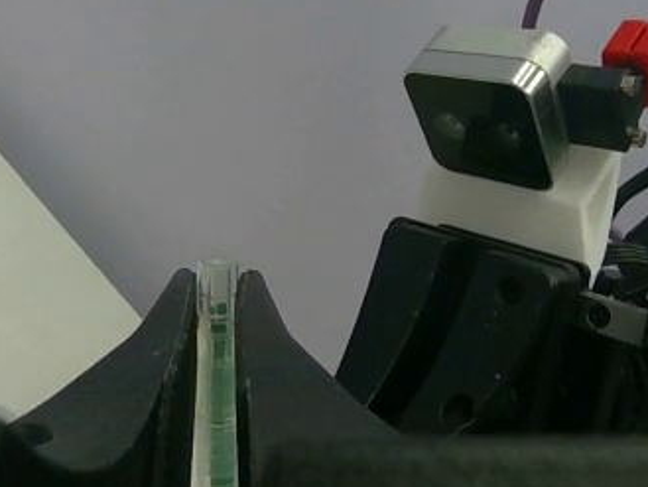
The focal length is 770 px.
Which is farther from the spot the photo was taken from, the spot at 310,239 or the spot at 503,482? the spot at 310,239
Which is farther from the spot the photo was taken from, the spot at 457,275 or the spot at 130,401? the spot at 457,275
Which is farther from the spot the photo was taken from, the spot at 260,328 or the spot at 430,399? the spot at 430,399
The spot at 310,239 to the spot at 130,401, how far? 656 mm
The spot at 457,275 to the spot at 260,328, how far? 123 mm
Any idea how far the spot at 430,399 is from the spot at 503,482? 178 mm
